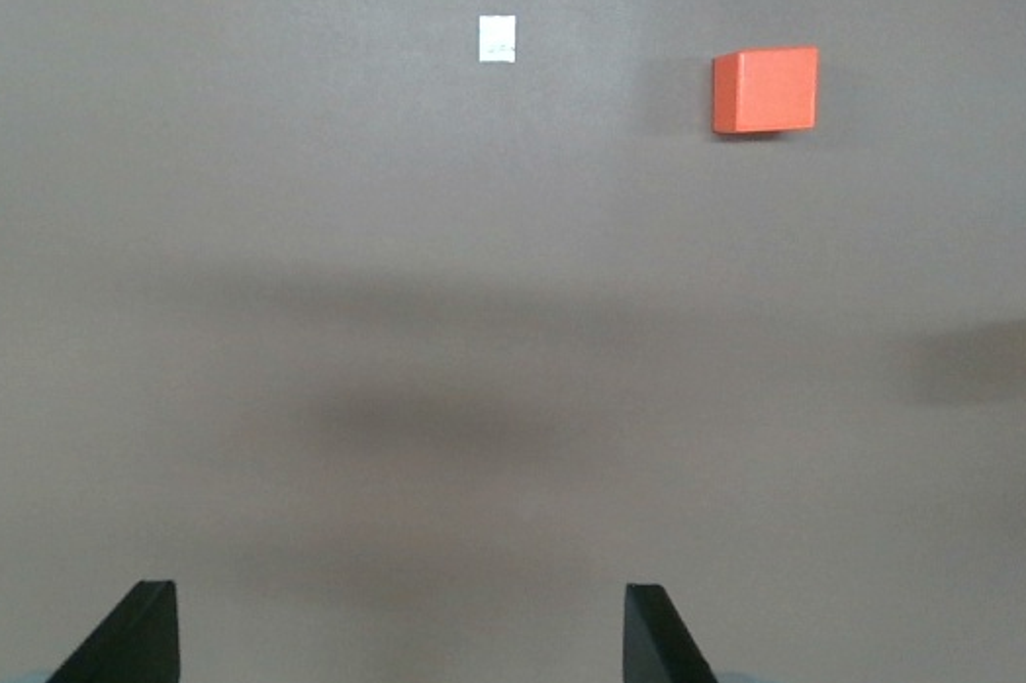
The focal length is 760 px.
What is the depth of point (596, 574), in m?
0.596
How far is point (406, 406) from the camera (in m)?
0.568
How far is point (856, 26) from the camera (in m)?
0.500
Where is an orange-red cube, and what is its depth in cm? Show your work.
Pixel: (768, 85)
Opposite edges: (715, 90), (815, 90)
Span in pixels = 815 - 715 = 100 px
Real span: about 5.9 cm
Depth = focal length * real span / span in pixels = 760 * 5.9 / 100 = 44.8 cm
